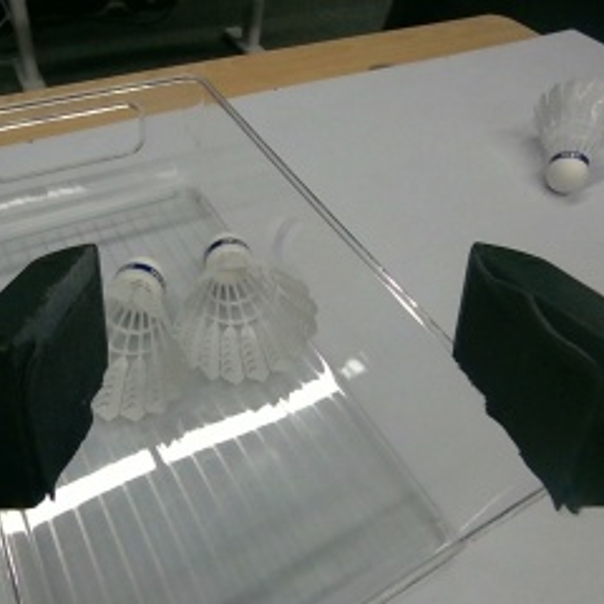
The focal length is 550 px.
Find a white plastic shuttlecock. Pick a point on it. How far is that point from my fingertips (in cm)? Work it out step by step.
Where the fingertips would meet: pixel (268, 278), depth ≈ 10.8 cm
White plastic shuttlecock: pixel (245, 325), depth ≈ 27.6 cm
Ahead = object depth - fingertip depth = 27.6 - 10.8 = 16.8 cm
Right of the fingertips ≈ -0.4 cm
Down from the fingertips ≈ 1.6 cm
Straight-line distance = √(ahead² + right² + down²) = √(16.8² + (-0.4)² + 1.6²) = 16.9 cm
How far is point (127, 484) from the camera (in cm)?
22.5
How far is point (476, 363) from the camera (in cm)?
9.9
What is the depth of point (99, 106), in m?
0.286
